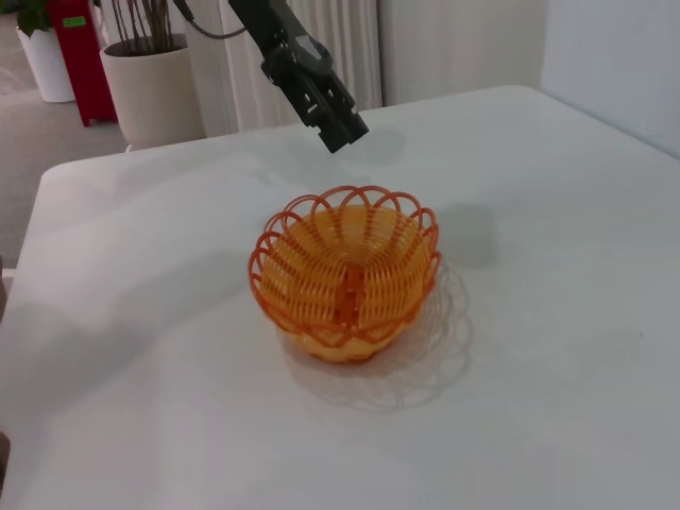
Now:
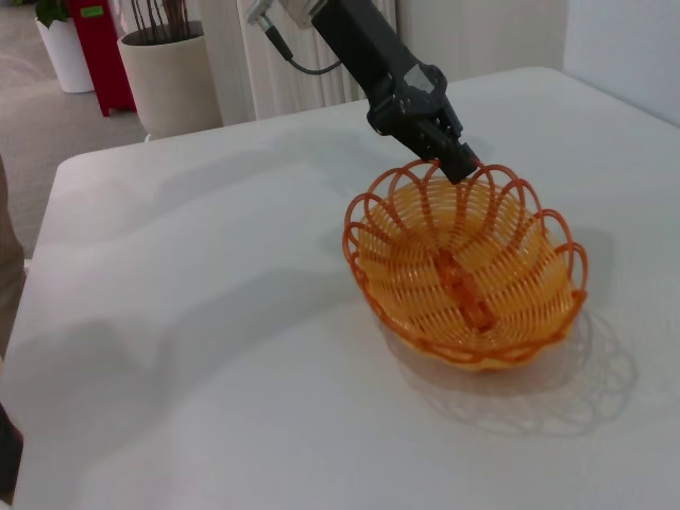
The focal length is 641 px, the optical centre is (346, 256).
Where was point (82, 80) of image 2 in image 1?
[63, 89]
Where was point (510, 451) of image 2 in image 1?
[486, 455]
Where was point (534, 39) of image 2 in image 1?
[513, 58]
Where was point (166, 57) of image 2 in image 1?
[149, 69]
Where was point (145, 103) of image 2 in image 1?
[126, 114]
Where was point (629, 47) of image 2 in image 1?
[603, 67]
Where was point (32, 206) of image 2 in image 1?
[10, 216]
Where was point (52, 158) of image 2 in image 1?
[32, 168]
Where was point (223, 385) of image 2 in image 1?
[205, 391]
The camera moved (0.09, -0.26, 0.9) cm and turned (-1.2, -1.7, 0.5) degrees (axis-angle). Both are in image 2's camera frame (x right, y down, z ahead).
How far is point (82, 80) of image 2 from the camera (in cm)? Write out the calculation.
Match in image 1: (63, 89)
Lens distortion: small
Without the rotation = (63, 89) rotated by (1.2, 1.7, -0.5) degrees = (82, 79)
Parallax in y = 79 - 80 = -1 px, too small to triangulate
Depth ~ 284.8 cm
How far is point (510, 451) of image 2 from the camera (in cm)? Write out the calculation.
Match in image 1: (486, 455)
Lens distortion: small
Without the rotation = (486, 455) rotated by (1.2, 1.7, -0.5) degrees = (507, 440)
Parallax in y = 440 - 451 = -11 px
Pixels from centre = 440 - 256 = 184 px
Depth = (focal length * move down - pixels from centre * move ahead) / parallax = (641 * (-0.26) - 184 * 0.9) / (-11) = (-166.66 - 165.6) / (-11) = -332.26 / (-11) = 30.2 cm
